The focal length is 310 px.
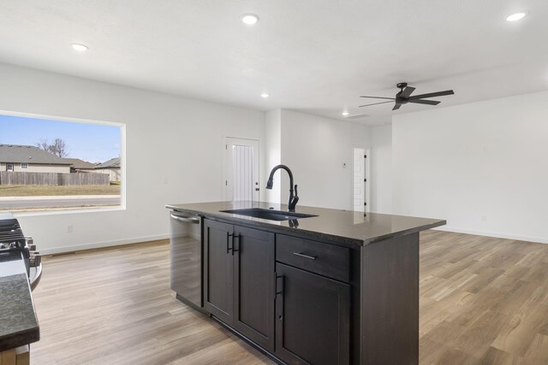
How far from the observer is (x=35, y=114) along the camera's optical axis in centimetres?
431

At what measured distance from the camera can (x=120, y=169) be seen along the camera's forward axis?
5.16m

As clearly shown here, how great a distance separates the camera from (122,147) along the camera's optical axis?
5121 millimetres

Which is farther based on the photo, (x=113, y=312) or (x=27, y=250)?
(x=113, y=312)

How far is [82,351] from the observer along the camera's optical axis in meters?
2.04

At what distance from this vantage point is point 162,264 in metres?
3.99

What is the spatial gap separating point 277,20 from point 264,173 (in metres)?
4.35

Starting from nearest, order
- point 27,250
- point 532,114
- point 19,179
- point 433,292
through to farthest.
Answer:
point 27,250
point 433,292
point 19,179
point 532,114

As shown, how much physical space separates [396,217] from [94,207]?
4.74 meters

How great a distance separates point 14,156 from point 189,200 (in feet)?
8.70

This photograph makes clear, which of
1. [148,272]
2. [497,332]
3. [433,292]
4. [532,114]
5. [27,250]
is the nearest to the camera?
[27,250]

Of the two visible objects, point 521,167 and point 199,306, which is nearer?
point 199,306

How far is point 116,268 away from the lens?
12.5 ft

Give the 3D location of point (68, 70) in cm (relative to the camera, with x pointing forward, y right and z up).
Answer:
(432, -289, 157)

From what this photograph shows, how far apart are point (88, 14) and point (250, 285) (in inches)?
110

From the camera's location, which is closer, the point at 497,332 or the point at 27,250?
the point at 27,250

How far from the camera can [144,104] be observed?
529 centimetres

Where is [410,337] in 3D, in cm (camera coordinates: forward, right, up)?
(178, 79, -90)

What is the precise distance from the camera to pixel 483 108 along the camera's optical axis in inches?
236

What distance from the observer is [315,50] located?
142 inches

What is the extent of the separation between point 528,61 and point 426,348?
394cm

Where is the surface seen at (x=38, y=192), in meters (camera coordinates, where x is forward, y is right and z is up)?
(4.59, -3.52, -0.15)

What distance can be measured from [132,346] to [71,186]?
3739mm
